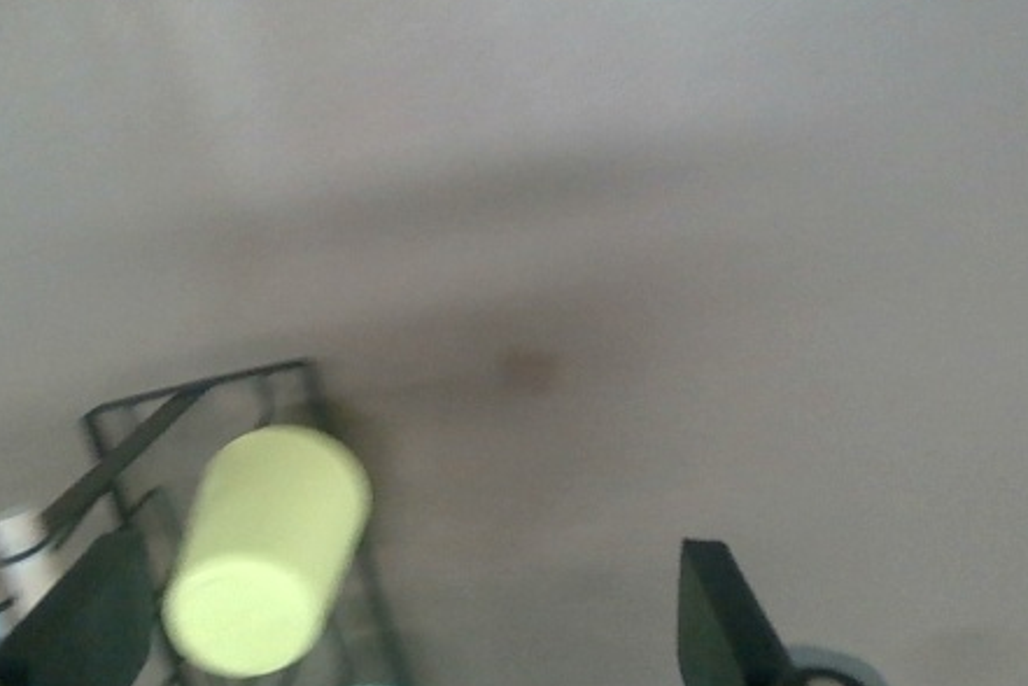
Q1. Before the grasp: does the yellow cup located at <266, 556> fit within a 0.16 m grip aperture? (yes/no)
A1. yes

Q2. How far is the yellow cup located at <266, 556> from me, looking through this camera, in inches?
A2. 12.9 in

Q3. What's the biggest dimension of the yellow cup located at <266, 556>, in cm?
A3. 11.0 cm

